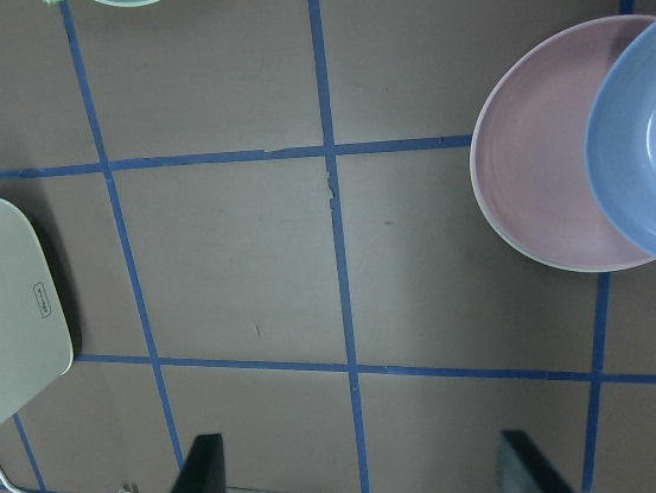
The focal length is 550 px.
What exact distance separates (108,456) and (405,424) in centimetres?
41.2

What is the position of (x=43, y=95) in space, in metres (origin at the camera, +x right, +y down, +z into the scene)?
(-0.291, -0.154, 0.557)

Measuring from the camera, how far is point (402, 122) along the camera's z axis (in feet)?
1.609

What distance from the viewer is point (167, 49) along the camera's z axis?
51.2 cm

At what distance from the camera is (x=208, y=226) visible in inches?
22.39

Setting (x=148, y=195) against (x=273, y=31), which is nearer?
(x=273, y=31)

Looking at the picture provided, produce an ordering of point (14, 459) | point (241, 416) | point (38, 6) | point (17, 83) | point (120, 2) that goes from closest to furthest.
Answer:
point (120, 2) < point (38, 6) < point (17, 83) < point (241, 416) < point (14, 459)

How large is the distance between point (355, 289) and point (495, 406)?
191mm

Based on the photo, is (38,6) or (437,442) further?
(437,442)

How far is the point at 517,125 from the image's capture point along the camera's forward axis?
0.460m

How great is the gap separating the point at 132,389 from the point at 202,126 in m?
0.350

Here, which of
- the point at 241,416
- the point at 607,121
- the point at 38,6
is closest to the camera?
the point at 607,121

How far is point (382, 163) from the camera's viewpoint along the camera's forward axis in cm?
50.7

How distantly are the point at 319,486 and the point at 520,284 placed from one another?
351mm

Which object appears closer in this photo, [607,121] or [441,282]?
[607,121]

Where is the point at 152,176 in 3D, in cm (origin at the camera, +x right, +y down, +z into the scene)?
(-18.0, -7.2, 56.2)

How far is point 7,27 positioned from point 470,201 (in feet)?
1.576

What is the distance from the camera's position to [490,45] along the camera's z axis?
17.86 inches

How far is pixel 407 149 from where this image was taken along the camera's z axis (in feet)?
1.633

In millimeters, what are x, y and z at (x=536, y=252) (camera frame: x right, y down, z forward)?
(180, 5, 479)

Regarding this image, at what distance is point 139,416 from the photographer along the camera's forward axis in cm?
69.2

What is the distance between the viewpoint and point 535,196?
1.574 ft

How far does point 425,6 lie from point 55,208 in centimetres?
43.8
